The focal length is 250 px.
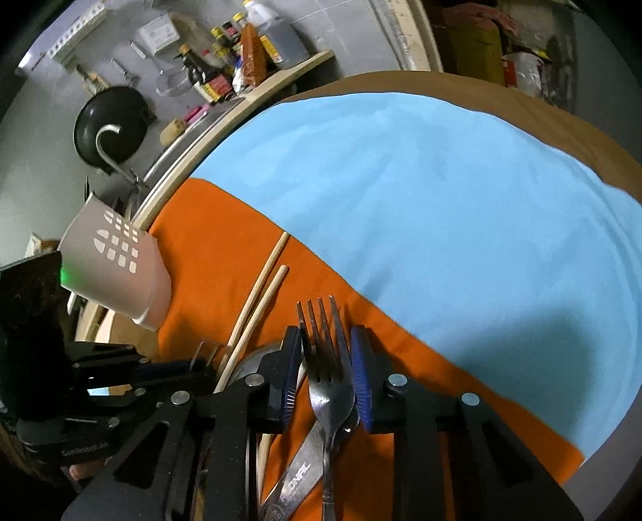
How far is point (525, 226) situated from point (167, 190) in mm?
540

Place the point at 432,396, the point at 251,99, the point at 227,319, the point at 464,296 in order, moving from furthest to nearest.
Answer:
the point at 251,99
the point at 227,319
the point at 464,296
the point at 432,396

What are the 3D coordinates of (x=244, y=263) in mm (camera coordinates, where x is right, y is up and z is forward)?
(-58, 5, 176)

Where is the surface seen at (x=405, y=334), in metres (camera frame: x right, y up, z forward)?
(0.039, -0.030, 0.108)

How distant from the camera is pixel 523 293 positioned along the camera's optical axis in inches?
3.30

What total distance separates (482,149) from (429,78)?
114mm

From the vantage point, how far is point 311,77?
0.53 m

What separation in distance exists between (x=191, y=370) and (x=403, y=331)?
125 mm

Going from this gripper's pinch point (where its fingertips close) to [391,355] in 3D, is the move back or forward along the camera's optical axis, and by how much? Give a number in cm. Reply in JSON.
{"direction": "back", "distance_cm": 2.2}

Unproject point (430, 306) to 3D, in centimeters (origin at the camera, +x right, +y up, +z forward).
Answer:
(5.0, -1.7, 10.6)

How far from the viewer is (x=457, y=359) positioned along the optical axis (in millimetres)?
91

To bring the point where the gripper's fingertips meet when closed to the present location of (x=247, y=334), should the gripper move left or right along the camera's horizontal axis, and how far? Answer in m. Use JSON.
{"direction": "left", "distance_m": 0.048}

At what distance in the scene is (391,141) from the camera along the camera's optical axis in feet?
0.49

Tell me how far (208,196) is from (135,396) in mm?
219

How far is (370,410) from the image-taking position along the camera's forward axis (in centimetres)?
6.8

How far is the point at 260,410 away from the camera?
6.9 centimetres

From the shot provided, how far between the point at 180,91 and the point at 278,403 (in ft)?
3.42

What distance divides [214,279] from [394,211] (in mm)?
144

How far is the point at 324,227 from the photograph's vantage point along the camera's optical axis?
0.15 meters

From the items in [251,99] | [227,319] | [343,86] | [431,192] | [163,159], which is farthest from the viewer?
[163,159]

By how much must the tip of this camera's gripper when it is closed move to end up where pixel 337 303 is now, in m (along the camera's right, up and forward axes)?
(0.007, 0.019, 0.002)

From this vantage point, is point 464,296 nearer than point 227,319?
Yes

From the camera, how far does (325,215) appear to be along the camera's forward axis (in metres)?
0.16

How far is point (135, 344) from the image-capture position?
0.711 feet

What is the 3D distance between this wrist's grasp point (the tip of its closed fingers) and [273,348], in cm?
3.1

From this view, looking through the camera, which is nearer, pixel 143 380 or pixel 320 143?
pixel 143 380

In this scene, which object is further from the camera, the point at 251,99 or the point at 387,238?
the point at 251,99
